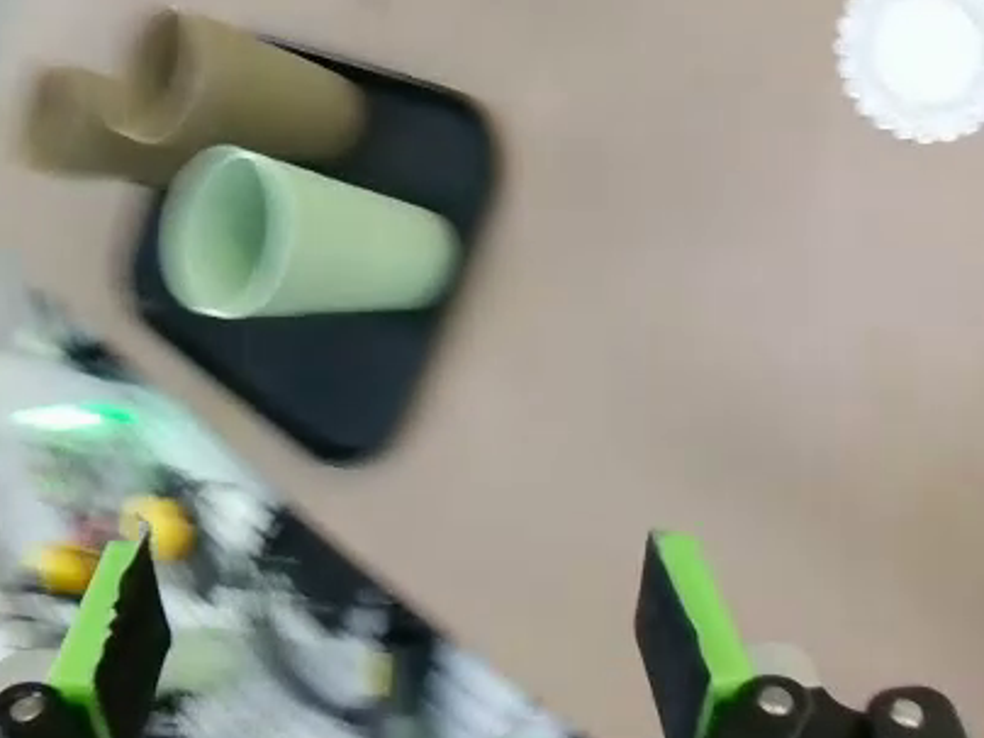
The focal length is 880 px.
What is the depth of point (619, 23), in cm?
48.4
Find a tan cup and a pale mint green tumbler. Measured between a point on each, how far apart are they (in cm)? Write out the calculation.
Tan cup: pixel (213, 86), depth ≈ 49.2 cm
Pale mint green tumbler: pixel (342, 239), depth ≈ 46.0 cm
Difference in the image plane ≈ 12.1 cm
Depth difference = 49.2 - 46.0 = 3.2 cm
Total distance = √(difference in the image plane² + depth difference²) = √(12.1² + 3.2²) = 12.5 cm
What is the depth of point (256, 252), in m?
0.509
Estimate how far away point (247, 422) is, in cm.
66.5
